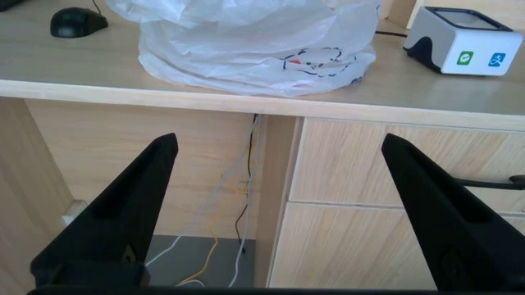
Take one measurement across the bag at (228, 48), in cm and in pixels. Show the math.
Actual span ≈ 25.8 cm
Edge pixels: (139, 48), (372, 48)
Span in the image = 372 - 139 = 233 px
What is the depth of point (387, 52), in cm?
40.9
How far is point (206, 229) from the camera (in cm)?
112.4
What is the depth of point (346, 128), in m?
0.29
